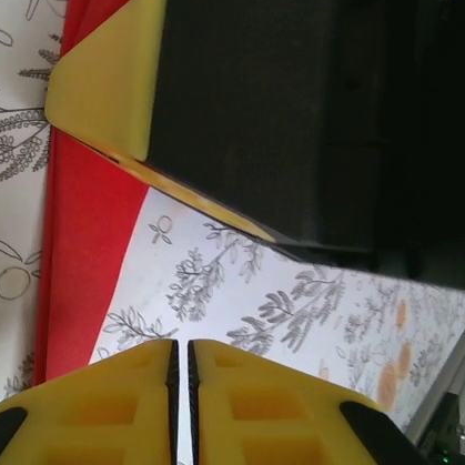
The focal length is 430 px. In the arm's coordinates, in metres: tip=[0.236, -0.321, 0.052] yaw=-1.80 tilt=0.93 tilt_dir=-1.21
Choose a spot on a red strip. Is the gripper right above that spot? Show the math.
Red strip: pixel (83, 232)
Spot straight below the gripper: (85, 326)
Offset right in the picture ≈ -0.001 m
Offset up in the picture ≈ 0.025 m
Picture right, in the arm's axes = (cos(yaw), sin(yaw)) = (cos(-1.80), sin(-1.80)) = (-0.227, -0.974)
Picture up, in the arm's axes = (-sin(yaw), cos(yaw)) = (0.974, -0.227)
Move = offset right × picture right + offset up × picture up = -0.001 × (-0.227, -0.974) + 0.025 × (0.974, -0.227) = (0.025, -0.005) m
Goal = tip + move = (0.236, -0.321) + (0.025, -0.005) = (0.261, -0.326) m
Length of the move = √(0.025² + (-0.005)²) = 0.025 m
Lined up (within 0.02 m)? 0.025 ≥ 0.02, so no
